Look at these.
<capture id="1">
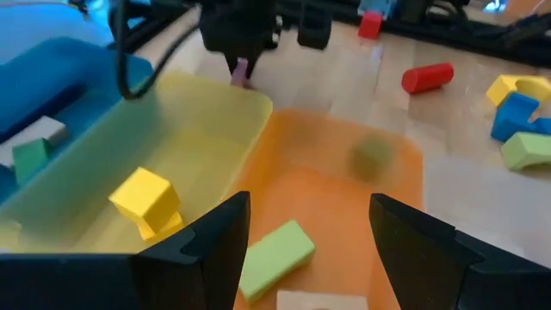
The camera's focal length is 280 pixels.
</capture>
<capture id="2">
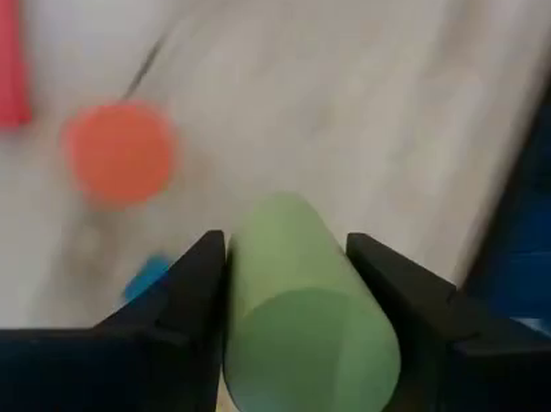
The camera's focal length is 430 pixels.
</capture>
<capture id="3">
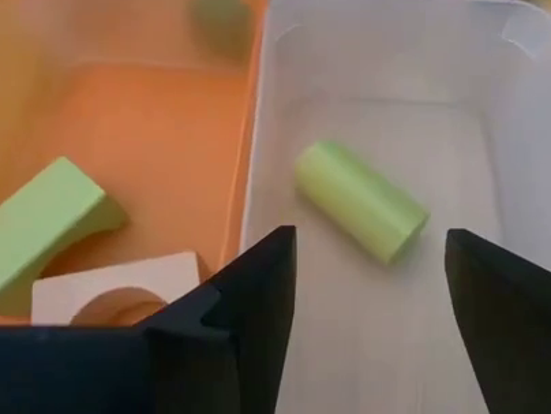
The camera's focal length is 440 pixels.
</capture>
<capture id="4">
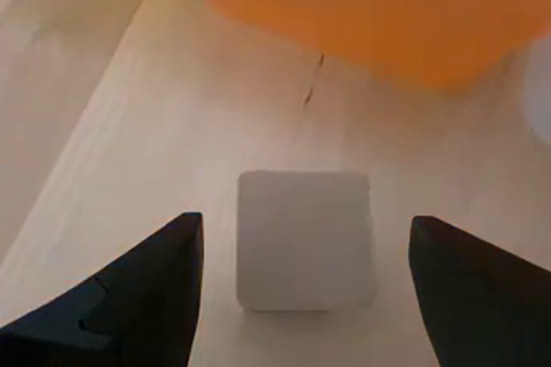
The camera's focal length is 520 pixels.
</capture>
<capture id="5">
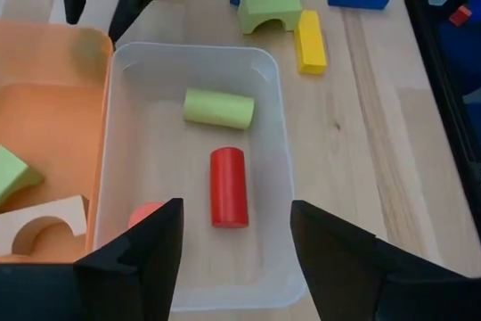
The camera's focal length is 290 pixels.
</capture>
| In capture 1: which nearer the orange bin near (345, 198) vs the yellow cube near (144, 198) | The yellow cube |
